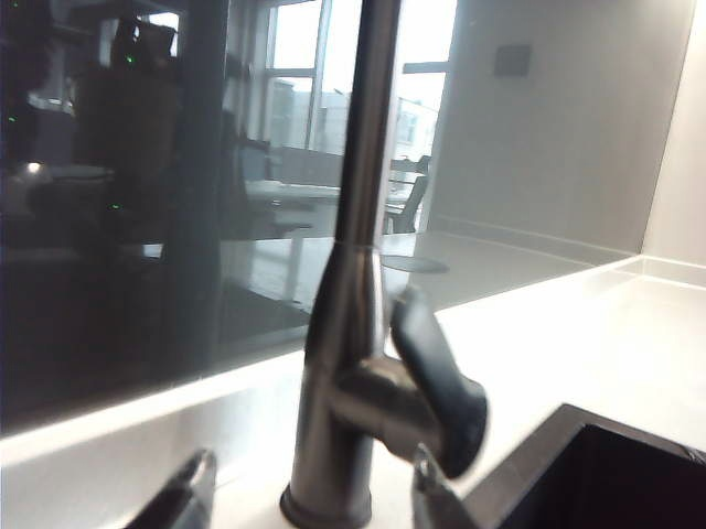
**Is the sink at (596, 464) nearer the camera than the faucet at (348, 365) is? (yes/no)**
No.

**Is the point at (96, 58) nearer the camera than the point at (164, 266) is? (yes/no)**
Yes.

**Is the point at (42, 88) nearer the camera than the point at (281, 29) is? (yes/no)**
Yes.

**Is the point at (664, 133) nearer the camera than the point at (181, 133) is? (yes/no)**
No.

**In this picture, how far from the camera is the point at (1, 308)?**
Maybe 210 mm.

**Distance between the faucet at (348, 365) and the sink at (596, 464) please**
~274 mm

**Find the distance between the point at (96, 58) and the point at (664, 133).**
Around 1260 mm.

